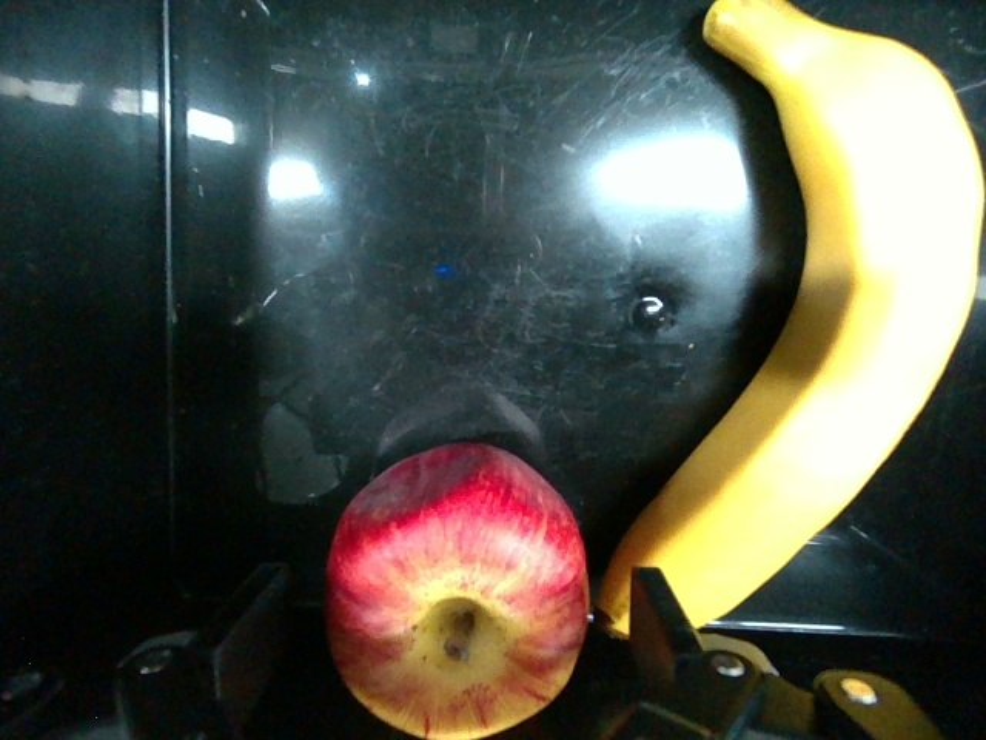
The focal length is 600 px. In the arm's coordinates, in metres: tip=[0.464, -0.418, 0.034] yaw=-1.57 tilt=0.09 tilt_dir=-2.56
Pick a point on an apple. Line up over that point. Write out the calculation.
Apple: at (458, 592)
Where the gripper would land: (460, 602)
Offset right in the picture ~ 0.000 m
Offset up in the picture ~ 0.018 m
Picture right, in the arm's axes = (cos(yaw), sin(yaw)) = (cos(-1.57), sin(-1.57)) = (0.001, -1.000)
Picture up, in the arm's axes = (-sin(yaw), cos(yaw)) = (1.000, 0.001)
Move = offset right * picture right + offset up * picture up = 0.000 * (0.001, -1.000) + 0.018 * (1.000, 0.001) = (0.018, 0.000) m
Goal = tip + move = (0.464, -0.418) + (0.018, 0.000) = (0.482, -0.418) m
Distance to move = sqrt(0.018**2 + 0.000**2) = 0.018 m
Already lined up (within 0.02 m)? 0.018 < 0.02, so yes
